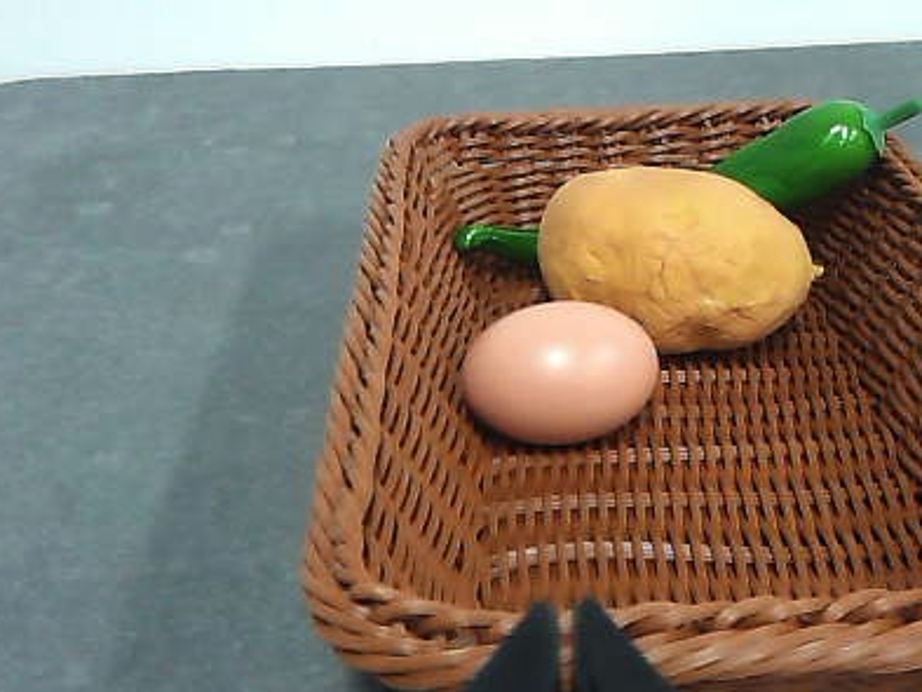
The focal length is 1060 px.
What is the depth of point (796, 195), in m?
0.401
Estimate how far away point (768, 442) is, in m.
0.337
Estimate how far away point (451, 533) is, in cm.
28.2
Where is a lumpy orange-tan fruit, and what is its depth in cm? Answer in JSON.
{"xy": [676, 252], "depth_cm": 33.9}
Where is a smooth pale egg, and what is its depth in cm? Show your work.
Pixel: (561, 371)
Edge pixels: (461, 372), (660, 372)
Apparent span = 660 − 461 = 199 px
Physical span ≈ 6.1 cm
Depth = focal length × physical span / apparent span = 1060 × 6.1 / 199 = 32.5 cm
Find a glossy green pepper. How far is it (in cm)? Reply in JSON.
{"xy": [805, 155], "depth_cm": 39.3}
